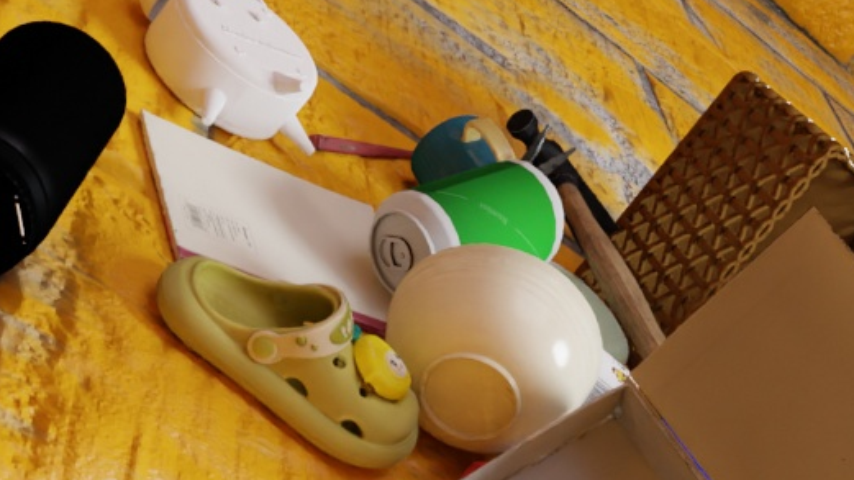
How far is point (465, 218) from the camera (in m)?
1.080
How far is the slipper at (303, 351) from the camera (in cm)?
93.6
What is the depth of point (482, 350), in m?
0.962
